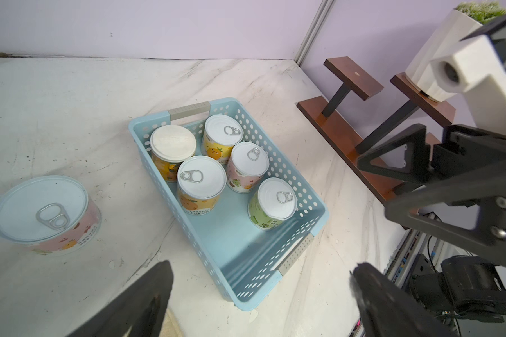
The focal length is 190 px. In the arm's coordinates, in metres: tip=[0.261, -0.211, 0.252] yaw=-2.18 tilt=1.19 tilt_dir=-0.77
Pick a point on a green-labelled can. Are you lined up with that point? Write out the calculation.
Green-labelled can: at (272, 202)
Spot straight below the gripper: (203, 311)
Error right in the picture ≈ 0.081 m
Error up in the picture ≈ 0.142 m
Picture right, in the arm's axes = (cos(yaw), sin(yaw)) = (cos(-2.18), sin(-2.18)) = (-0.572, -0.820)
Picture up, in the arm's axes = (-sin(yaw), cos(yaw)) = (0.820, -0.572)
Move = error right · picture right + error up · picture up = 0.081 · (-0.572, -0.820) + 0.142 · (0.820, -0.572) = (0.070, -0.148) m
New position = tip + move = (0.261, -0.211) + (0.070, -0.148) = (0.331, -0.359) m
Distance to move = √(0.070² + (-0.148)²) = 0.164 m
Lined up (within 0.02 m)? 0.164 ≥ 0.02, so no
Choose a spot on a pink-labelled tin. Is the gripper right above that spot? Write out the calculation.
Pink-labelled tin: at (248, 164)
Spot straight below the gripper: (203, 311)
Error right in the picture ≈ 0.031 m
Error up in the picture ≈ 0.203 m
Picture right, in the arm's axes = (cos(yaw), sin(yaw)) = (cos(-2.18), sin(-2.18)) = (-0.572, -0.820)
Picture up, in the arm's axes = (-sin(yaw), cos(yaw)) = (0.820, -0.572)
Move = error right · picture right + error up · picture up = 0.031 · (-0.572, -0.820) + 0.203 · (0.820, -0.572) = (0.149, -0.142) m
New position = tip + move = (0.261, -0.211) + (0.149, -0.142) = (0.410, -0.353) m
Distance to move = √(0.149² + (-0.142)²) = 0.206 m
Lined up (within 0.02 m)? 0.206 ≥ 0.02, so no
